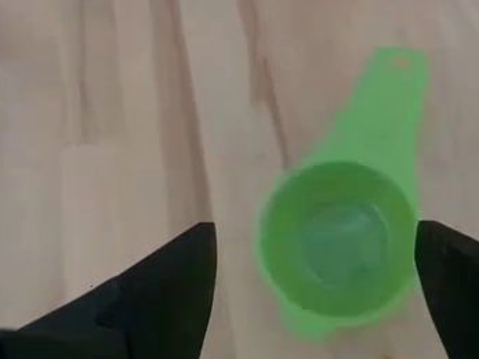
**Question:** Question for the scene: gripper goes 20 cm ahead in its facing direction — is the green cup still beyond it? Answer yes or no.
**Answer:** No

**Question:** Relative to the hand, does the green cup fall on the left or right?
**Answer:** right

